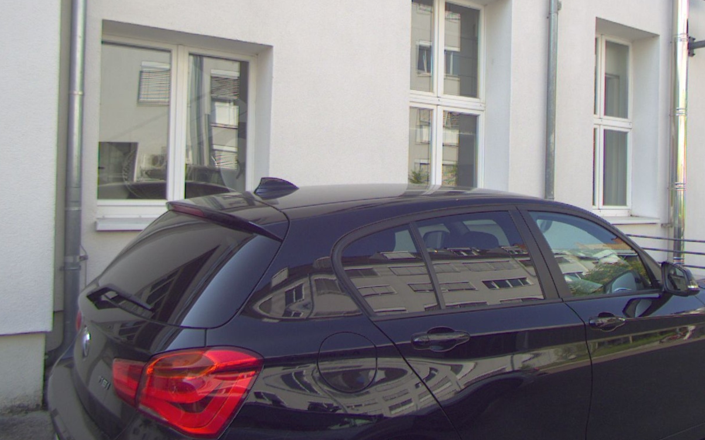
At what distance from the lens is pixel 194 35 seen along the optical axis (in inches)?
185

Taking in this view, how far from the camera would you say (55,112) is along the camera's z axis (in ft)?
13.1

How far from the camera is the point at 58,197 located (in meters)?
4.03

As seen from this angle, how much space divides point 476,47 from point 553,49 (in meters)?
0.93

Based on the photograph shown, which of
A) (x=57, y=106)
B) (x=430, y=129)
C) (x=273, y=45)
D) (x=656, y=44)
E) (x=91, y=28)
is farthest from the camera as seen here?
(x=656, y=44)

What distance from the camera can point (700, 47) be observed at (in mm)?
8182

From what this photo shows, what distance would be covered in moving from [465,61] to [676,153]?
3099mm

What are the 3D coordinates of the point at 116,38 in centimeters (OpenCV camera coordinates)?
(-189, -139, 454)

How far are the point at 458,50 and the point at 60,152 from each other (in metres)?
5.10

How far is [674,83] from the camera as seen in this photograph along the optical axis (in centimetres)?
744

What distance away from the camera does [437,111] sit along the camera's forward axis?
6.24 meters

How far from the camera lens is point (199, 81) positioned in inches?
344

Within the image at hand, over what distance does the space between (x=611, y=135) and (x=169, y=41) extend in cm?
638

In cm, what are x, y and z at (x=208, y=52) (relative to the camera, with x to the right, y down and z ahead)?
(-125, -140, 494)

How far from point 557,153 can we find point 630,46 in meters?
2.51

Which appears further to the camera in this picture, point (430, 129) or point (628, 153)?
point (628, 153)

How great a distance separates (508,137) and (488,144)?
0.86 ft

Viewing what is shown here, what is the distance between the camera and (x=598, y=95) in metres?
7.64

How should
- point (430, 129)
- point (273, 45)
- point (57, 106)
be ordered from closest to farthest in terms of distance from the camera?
point (57, 106), point (273, 45), point (430, 129)

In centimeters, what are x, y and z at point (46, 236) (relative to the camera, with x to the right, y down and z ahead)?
(-213, 11, 405)

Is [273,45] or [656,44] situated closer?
[273,45]

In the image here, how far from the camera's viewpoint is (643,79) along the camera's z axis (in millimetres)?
7810

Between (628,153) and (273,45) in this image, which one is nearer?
(273,45)
